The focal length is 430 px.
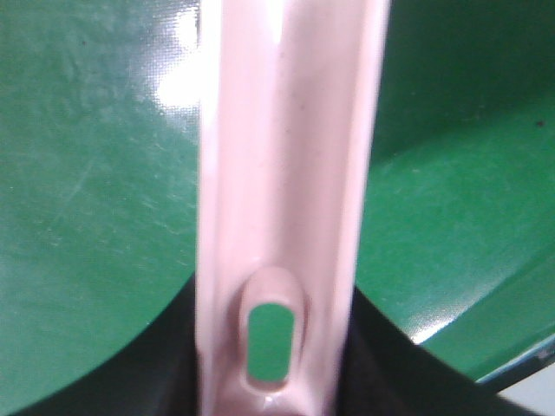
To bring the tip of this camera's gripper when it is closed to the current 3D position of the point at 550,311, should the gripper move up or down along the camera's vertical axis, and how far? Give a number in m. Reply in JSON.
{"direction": "down", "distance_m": 0.025}

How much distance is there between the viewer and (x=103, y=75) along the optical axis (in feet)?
0.540

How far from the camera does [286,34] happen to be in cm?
11.3

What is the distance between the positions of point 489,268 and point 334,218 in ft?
0.398

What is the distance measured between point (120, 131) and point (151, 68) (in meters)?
0.032

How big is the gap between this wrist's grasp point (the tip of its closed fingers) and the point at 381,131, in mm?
81

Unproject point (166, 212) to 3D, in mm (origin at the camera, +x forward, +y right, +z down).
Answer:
(198, -45, 10)

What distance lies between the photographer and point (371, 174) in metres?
0.173

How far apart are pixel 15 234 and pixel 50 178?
45 millimetres

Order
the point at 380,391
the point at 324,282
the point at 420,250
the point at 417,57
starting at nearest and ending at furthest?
1. the point at 380,391
2. the point at 324,282
3. the point at 417,57
4. the point at 420,250

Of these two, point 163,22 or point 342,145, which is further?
point 163,22

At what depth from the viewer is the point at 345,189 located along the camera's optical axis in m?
0.103

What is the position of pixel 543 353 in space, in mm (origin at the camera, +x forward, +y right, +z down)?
(209, 136, 79)

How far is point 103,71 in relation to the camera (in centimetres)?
16.4

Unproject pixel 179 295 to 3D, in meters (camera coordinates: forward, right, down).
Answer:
(0.098, -0.019, 0.024)

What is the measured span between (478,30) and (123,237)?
17.1cm

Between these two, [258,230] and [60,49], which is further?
[60,49]

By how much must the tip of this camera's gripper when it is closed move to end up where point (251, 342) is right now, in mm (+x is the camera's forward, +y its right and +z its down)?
(102, -7, 48)

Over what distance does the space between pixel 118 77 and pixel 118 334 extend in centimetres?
15.8

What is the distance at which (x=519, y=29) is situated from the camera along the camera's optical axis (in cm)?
13.7

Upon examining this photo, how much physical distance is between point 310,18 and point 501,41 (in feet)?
0.233

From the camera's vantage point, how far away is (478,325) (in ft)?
0.688

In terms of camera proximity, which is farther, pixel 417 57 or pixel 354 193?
pixel 417 57

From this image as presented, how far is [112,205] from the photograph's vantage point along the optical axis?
0.658 ft

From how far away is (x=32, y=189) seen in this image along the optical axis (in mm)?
201

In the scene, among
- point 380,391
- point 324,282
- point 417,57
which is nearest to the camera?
point 380,391

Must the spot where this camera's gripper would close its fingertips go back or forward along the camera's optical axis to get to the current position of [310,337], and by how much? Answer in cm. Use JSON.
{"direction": "back", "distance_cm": 3.9}
